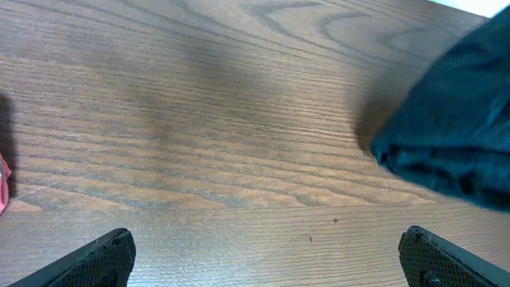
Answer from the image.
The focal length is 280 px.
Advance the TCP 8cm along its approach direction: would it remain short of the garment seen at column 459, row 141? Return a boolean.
True
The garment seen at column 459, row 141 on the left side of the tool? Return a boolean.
False
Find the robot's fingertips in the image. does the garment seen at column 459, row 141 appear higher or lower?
Higher
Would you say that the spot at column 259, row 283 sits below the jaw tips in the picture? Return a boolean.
True
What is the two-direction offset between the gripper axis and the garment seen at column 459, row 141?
Right: 16.7cm, down: 3.5cm
